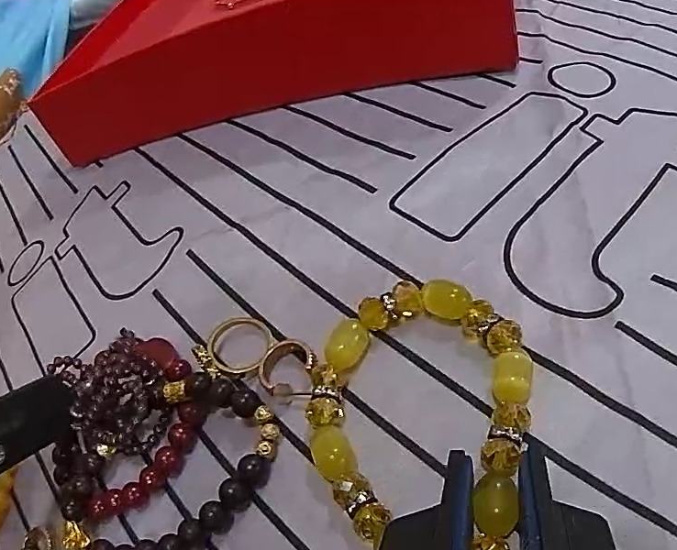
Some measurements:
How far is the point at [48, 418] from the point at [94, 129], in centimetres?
17.0 cm

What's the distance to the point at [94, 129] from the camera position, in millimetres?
269 mm

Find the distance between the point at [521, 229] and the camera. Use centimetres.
16.1 cm

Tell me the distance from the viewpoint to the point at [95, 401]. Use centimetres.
15.8 cm

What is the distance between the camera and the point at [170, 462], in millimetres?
151 mm

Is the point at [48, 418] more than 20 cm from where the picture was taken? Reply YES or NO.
NO

